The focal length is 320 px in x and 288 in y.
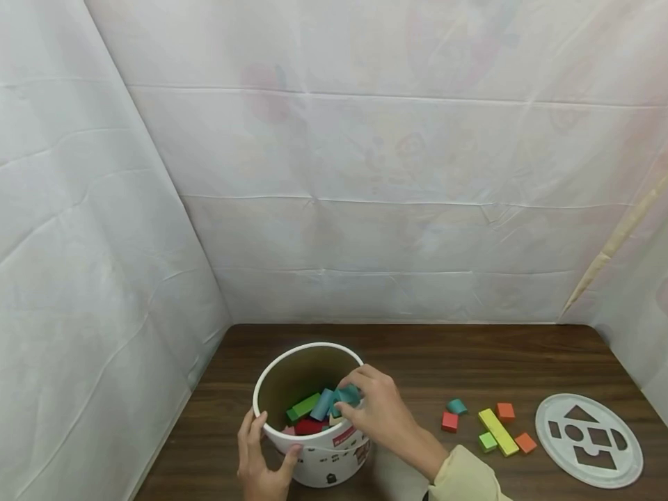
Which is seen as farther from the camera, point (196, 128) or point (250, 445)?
point (196, 128)

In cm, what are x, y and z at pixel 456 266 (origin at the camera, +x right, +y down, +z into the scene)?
(27.1, 3.9, 68.4)

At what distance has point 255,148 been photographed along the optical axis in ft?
1.836

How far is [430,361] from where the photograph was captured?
732 millimetres

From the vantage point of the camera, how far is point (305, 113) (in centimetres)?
50.9

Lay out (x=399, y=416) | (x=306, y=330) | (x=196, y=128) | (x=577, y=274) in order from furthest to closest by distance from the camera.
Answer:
(x=306, y=330)
(x=577, y=274)
(x=196, y=128)
(x=399, y=416)

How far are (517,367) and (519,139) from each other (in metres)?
0.548

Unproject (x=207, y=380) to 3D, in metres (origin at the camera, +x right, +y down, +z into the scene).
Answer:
(-0.280, 0.325, 0.781)

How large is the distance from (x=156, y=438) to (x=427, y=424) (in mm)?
503

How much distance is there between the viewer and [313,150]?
54.6 centimetres

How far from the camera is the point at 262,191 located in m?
0.614

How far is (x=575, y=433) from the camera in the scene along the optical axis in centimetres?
55.2

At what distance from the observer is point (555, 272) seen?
679mm

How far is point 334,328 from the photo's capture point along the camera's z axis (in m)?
0.856

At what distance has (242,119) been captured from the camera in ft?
1.743

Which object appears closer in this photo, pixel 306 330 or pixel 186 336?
pixel 186 336

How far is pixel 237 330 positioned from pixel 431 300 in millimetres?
509

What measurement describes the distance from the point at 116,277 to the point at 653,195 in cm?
93.3

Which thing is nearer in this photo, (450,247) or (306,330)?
(450,247)

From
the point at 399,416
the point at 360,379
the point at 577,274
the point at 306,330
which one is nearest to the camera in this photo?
the point at 399,416

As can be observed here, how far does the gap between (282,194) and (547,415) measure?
0.700 meters

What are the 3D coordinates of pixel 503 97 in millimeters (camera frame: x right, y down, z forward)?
(259, -260, 462)

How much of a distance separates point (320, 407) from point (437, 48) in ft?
2.294
